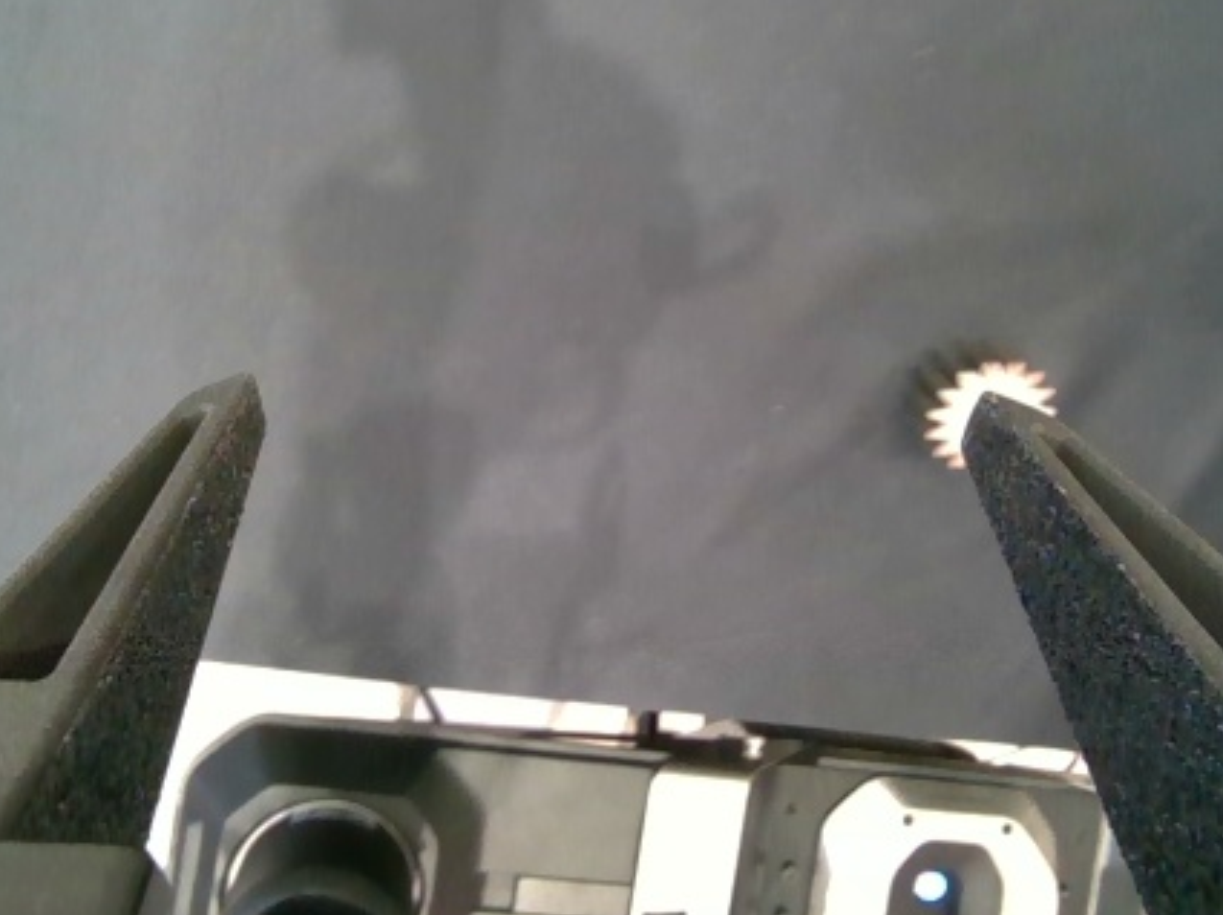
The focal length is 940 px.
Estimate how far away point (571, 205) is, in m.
0.306
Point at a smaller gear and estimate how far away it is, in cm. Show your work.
Location: (962, 372)
Edges: (927, 422), (1026, 364)
Apparent size = √((1026 - 927)² + (422 - 364)²) = 115 px
Real size ≈ 4.0 cm
Distance = focal length × real size / apparent size = 940 × 4.0 / 115 = 32.7 cm
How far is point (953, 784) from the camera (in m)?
0.518
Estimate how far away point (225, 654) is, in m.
0.385
